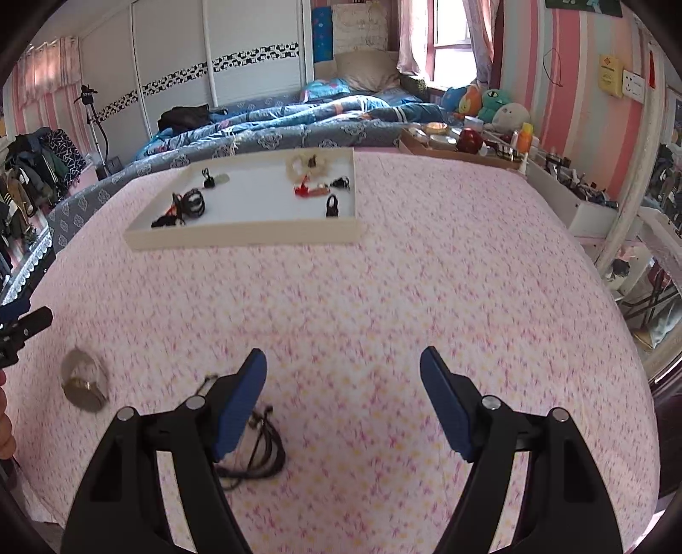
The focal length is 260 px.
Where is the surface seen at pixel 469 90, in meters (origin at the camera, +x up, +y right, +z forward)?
(1.005, 0.676, 0.995)

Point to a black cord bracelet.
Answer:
(261, 451)

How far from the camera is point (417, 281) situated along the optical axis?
0.250 metres

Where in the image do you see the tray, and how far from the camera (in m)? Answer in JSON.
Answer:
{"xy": [243, 236], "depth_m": 0.281}

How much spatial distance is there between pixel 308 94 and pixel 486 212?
7.310 feet

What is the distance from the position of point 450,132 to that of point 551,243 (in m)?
0.491

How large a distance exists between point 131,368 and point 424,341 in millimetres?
269

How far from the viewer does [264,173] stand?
17.13 inches

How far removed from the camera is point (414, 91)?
166.3 centimetres

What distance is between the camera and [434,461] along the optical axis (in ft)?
0.447

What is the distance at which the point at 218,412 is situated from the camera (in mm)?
68

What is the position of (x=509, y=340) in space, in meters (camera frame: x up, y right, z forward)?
(-0.054, 0.151, 0.197)

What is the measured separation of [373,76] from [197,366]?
2609 millimetres

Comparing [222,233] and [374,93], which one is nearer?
[222,233]

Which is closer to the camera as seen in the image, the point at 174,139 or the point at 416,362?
the point at 416,362

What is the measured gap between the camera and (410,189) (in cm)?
38.7

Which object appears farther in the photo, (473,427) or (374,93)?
(374,93)

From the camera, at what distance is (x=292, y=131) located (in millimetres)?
775

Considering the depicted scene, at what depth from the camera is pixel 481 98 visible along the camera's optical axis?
0.924 m
